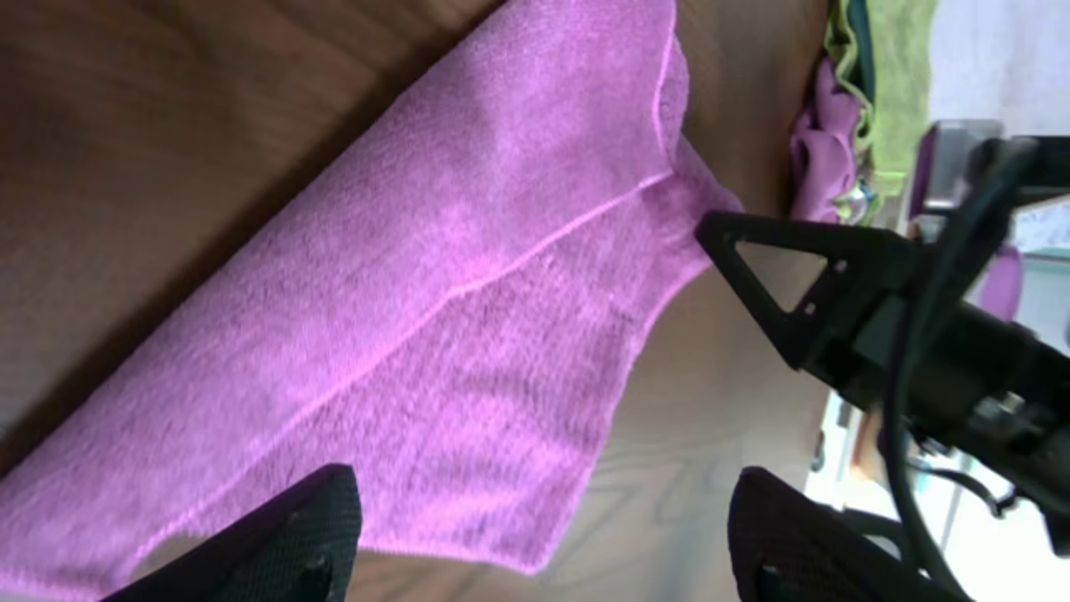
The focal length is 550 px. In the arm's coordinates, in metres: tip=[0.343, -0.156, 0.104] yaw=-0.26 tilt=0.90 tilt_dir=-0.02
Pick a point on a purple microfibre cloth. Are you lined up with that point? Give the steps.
Purple microfibre cloth: at (407, 343)
Going straight down, the gripper lands at: (254, 349)
Offset right in the image ≈ 0.055 m
Offset up in the image ≈ -0.012 m
Image right, in the arm's axes = (cos(yaw), sin(yaw)) = (cos(-0.26), sin(-0.26)) = (0.966, -0.257)
Image up, in the arm's axes = (-sin(yaw), cos(yaw)) = (0.257, 0.966)
Move = offset right × image right + offset up × image up = 0.055 × (0.966, -0.257) + (-0.012) × (0.257, 0.966) = (0.050, -0.026) m
Goal = tip + move = (0.343, -0.156) + (0.050, -0.026) = (0.393, -0.182) m
Distance to move = √(0.050² + (-0.026)²) = 0.056 m
Lined up (within 0.02 m)? 0.056 ≥ 0.02, so no
